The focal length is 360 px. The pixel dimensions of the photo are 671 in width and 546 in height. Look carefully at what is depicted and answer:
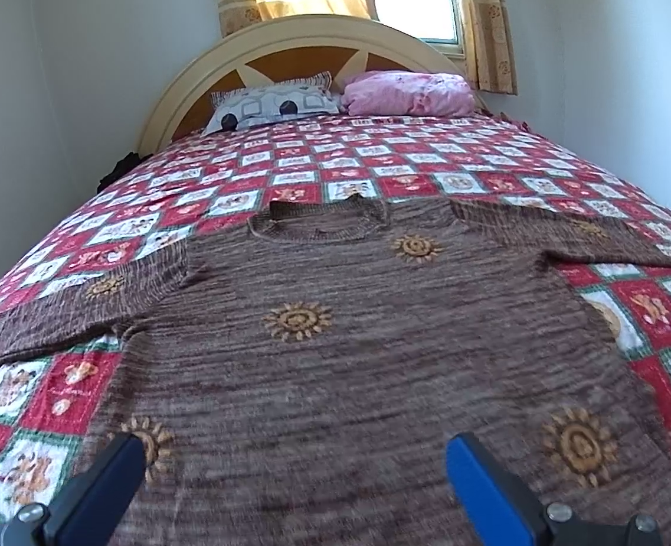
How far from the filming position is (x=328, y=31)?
1.550 meters

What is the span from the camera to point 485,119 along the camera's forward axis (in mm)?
1391

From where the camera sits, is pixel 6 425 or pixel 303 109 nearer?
pixel 6 425

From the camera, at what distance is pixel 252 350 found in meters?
0.269

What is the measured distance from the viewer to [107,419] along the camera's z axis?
20.7 cm

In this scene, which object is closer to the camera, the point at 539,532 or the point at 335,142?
the point at 539,532

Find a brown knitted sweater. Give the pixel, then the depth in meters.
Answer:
(334, 378), 0.237 meters

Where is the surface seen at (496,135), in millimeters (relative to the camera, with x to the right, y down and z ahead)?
(532, -465, 1051)

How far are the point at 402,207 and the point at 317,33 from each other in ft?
5.190

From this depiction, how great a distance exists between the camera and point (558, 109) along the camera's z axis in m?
1.810

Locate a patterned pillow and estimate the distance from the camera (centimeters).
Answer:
(275,106), 148.1 centimeters

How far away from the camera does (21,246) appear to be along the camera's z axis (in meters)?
1.200

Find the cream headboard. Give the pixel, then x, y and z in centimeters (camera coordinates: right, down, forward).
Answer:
(198, 71), at (-67.0, -109.7, 160.3)

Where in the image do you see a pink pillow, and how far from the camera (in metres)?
(408,91), 1.387 metres

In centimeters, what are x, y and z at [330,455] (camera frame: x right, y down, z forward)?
(-0.1, 10.2, 18.6)

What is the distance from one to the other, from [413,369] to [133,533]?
208 millimetres

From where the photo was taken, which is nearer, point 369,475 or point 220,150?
point 369,475

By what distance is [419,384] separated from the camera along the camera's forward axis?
0.226m

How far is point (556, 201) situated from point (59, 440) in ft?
2.409

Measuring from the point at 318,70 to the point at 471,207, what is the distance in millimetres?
1569

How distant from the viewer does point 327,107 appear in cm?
148.4
